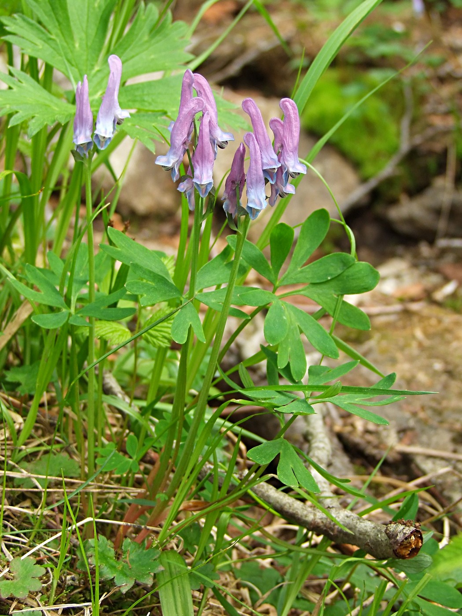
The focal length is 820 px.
What's the actual width across the flower cluster located at [214, 138]? Tell me briefly.
Around 3.1 cm across.
Give your best guess for how wide the purple flower located at [110, 106] is. Answer in a sentence.
I'd say 0.7 cm.
Length of the green stem located at [209, 374]? Answer in a sentence.
I'd put the green stem located at [209, 374] at 7.8 cm.
How wide must the gripper open to fit around the bark on branch? Tell me briefly.
Looks like 0.9 cm.
Need depth of the purple flower located at [110, 106] from the camera. Answer in a sentence.
It's 19.8 cm away.
Okay, and how long is the purple flower located at [110, 106]? Answer in a sentence.
It comes to about 2.3 cm.
Tell me the distance from the viewpoint to the bark on branch. Tell me briefly.
Roughly 21.9 cm.
